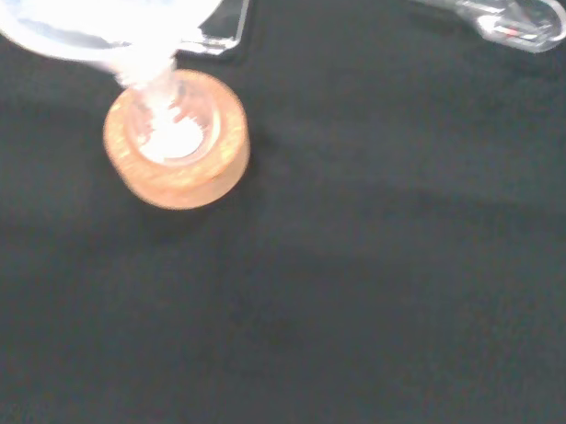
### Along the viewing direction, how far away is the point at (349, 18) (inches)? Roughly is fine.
~15 inches

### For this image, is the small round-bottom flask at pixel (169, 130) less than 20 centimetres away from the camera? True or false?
false

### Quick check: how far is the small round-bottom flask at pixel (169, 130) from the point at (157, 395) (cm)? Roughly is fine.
~14 centimetres

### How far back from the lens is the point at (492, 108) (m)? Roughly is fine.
~0.36 metres

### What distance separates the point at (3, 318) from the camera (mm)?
~305 millimetres

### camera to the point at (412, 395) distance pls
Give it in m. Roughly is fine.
~0.29 metres

